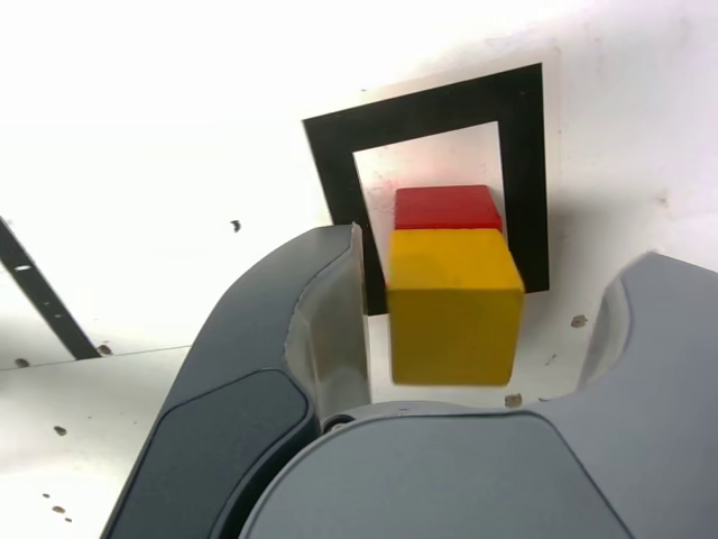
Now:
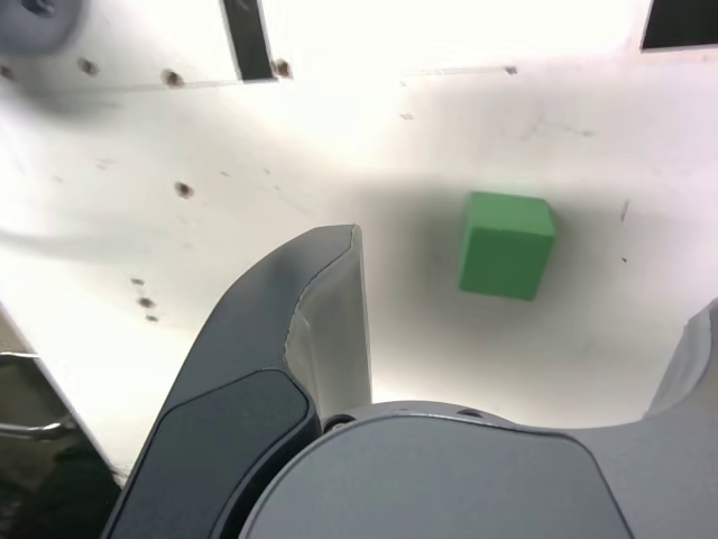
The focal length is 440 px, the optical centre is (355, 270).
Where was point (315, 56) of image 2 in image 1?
[126, 341]
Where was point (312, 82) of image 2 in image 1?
[130, 356]
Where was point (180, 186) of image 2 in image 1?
[56, 428]
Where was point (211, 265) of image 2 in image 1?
[103, 477]
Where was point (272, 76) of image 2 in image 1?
[98, 355]
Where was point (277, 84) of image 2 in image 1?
[105, 359]
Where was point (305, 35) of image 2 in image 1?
[112, 329]
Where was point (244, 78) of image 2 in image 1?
[78, 357]
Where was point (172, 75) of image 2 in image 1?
[22, 361]
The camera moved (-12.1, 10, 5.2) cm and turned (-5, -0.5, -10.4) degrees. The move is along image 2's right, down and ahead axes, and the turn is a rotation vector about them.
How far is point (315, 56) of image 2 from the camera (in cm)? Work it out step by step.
In image 1: (126, 341)
Lens distortion: small
Corrected for the turn = (126, 341) rotated by (5, 0.5, 10.4) degrees = (127, 261)
Parallax in y = 261 - 56 = 205 px
Pixels from centre = 261 - 270 = -9 px
Depth = (focal length * move down - pixels from centre * move ahead) / parallax = (440 * 10 - (-9) * 5.2) / 205 = (4400 - (-46.8)) / 205 = 4446.8 / 205 = 21.7 cm
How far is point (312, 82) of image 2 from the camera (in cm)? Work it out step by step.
In image 1: (130, 356)
Lens distortion: small
Corrected for the turn = (130, 356) rotated by (5, 0.5, 10.4) degrees = (129, 276)
Parallax in y = 276 - 82 = 194 px
Pixels from centre = 276 - 270 = 6 px
Depth = (focal length * move down - pixels from centre * move ahead) / parallax = (440 * 10 - 6 * 5.2) / 194 = (4400 - 31.2) / 194 = 4368.8 / 194 = 22.5 cm
